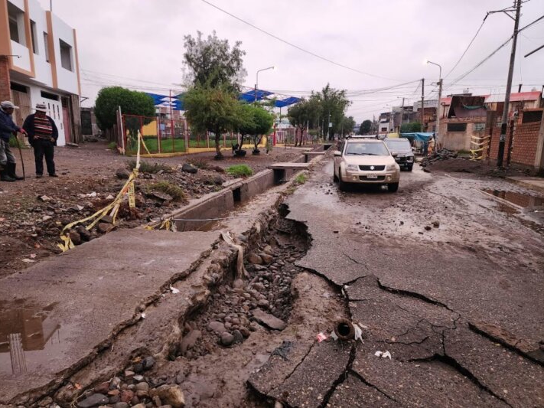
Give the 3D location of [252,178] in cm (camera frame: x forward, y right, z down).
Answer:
(1247, -69, -91)

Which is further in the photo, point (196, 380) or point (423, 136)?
point (423, 136)

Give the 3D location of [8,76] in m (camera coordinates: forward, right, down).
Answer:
(14.97, -11.34, -5.48)

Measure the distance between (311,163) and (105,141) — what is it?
1839cm

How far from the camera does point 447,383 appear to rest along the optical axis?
2.39 m

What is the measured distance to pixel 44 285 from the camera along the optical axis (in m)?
3.24

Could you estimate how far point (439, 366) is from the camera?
2.57m

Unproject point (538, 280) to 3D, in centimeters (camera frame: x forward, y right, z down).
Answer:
(409, 316, 91)

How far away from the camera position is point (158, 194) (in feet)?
25.1

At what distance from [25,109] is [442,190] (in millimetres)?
19378

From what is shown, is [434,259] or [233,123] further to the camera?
[233,123]

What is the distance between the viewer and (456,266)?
177 inches

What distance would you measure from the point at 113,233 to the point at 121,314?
254cm

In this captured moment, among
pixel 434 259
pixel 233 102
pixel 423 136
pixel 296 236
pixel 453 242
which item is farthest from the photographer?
pixel 423 136

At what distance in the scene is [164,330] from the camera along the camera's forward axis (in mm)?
2734

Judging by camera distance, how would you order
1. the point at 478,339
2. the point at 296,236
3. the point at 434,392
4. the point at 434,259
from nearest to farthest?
the point at 434,392 < the point at 478,339 < the point at 434,259 < the point at 296,236

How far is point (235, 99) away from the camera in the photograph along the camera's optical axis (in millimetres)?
18133

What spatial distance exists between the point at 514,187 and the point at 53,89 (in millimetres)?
24084

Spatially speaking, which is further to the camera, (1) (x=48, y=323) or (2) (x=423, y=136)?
(2) (x=423, y=136)

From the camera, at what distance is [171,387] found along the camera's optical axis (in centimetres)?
221

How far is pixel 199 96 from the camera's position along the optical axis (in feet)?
55.3

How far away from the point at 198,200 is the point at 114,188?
1.82 meters

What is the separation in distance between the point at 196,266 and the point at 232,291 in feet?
1.92
